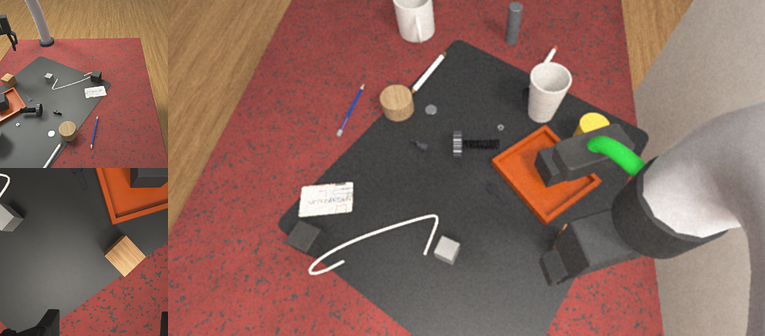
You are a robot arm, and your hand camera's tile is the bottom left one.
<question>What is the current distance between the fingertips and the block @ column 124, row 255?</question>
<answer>11.5 centimetres.</answer>
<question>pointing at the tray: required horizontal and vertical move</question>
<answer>Right: 5.2 centimetres, up: 13.5 centimetres.</answer>
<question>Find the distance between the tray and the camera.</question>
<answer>25.9 centimetres.</answer>
